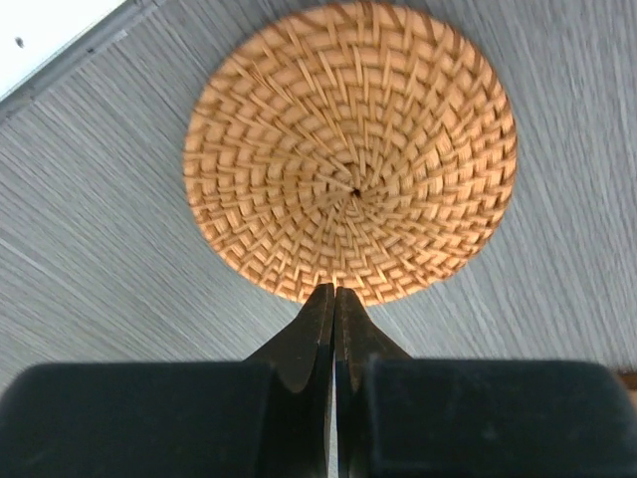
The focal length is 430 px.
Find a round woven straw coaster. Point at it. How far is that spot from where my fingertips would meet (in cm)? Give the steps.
Where the fingertips would meet: pixel (331, 293), depth: about 14.9 cm
Round woven straw coaster: pixel (350, 141), depth: about 13.0 cm
Forward = object depth - fingertip depth = 13.0 - 14.9 = -1.9 cm
Right of the fingertips: about 0.6 cm
Down from the fingertips: about -4.8 cm
Straight-line distance = sqrt(forward^2 + right^2 + down^2) = sqrt((-1.9)^2 + 0.6^2 + (-4.8)^2) = 5.2 cm
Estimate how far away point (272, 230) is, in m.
0.147
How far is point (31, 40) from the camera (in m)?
0.128
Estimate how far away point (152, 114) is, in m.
0.127
